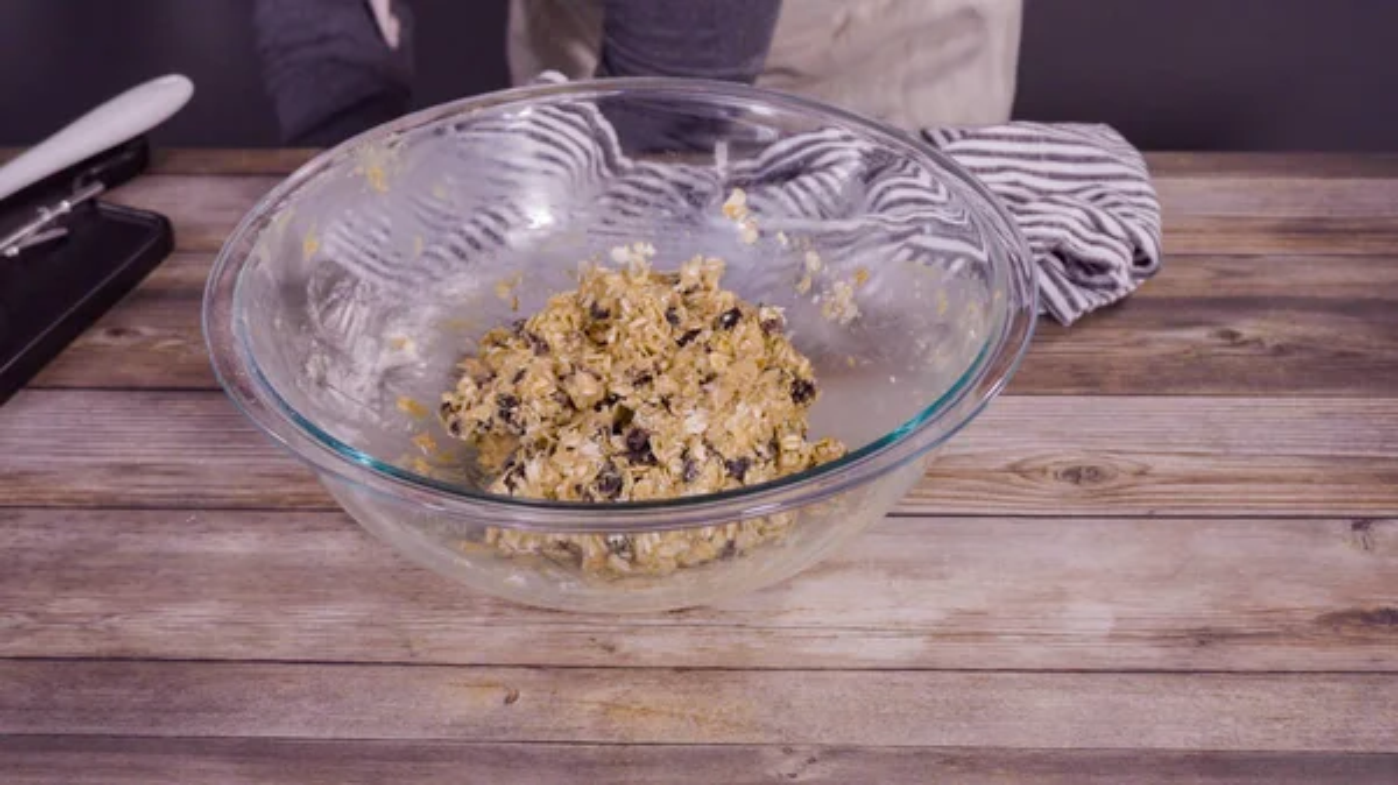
- Estimate how far from the lens the glass mixing bowl is. Measure in inches. Answer in JSON.
- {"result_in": 31.5}
- The black and white striped cloth located at (x=788, y=194) is how far from the camera? Measure in inches. Answer in JSON.
- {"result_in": 30.9}
- distance camera the oatmeal cookie dough located at (x=637, y=404)
Measure in inches. Answer in JSON.
- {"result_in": 27.2}
- Could you tell me how far apart the glass mixing bowl located at (x=518, y=241) and the oatmeal cookie dough located at (x=637, y=404) really are? Measure in inches. Answer in JSON.
- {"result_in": 5.4}
- What's the depth of the bowl rim in this frame? Measure in inches. Answer in JSON.
- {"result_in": 23.6}
- Let me know the depth of the spot at (x=616, y=425). Measure in inches. Answer in JSON.
- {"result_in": 27.5}
